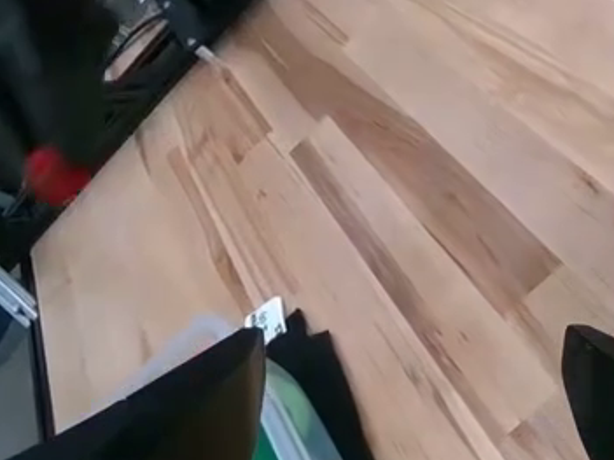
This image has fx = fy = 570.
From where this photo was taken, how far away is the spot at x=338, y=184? approx. 40.9 centimeters
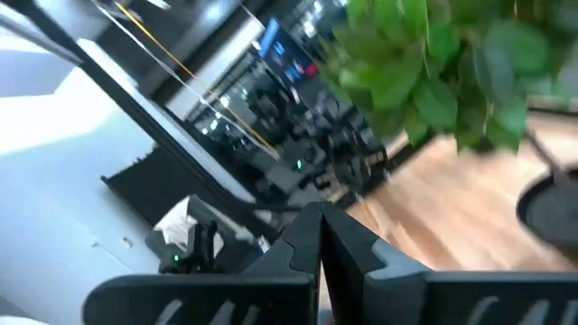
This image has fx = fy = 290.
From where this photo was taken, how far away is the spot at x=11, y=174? approx. 236.0 centimeters
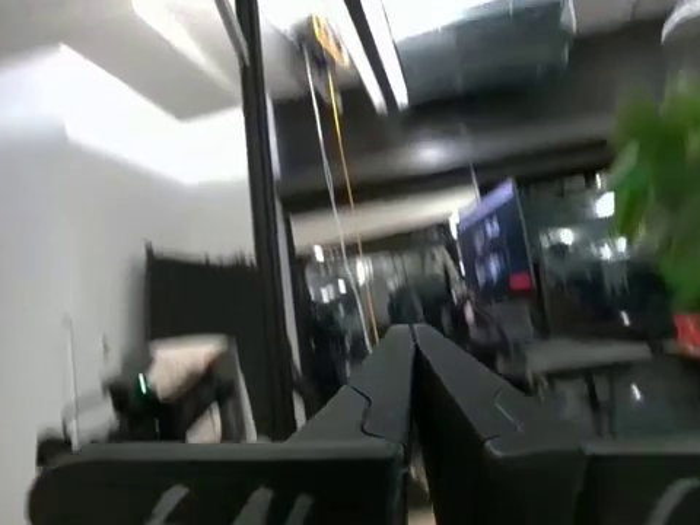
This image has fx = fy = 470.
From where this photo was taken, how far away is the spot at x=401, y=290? approx. 361.9 centimeters
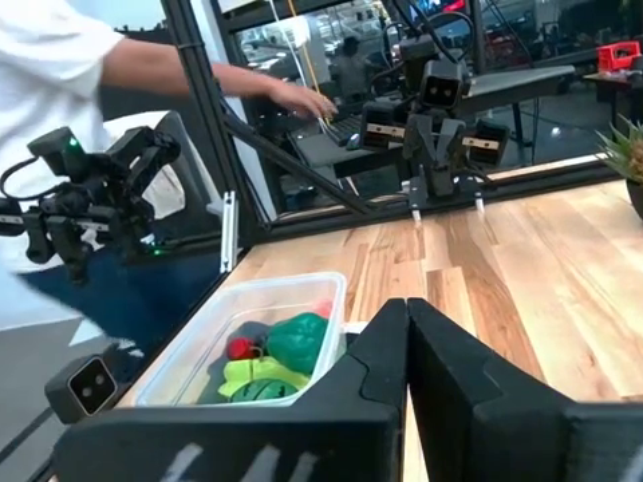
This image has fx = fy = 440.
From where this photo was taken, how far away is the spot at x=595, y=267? approx. 43.3 centimeters
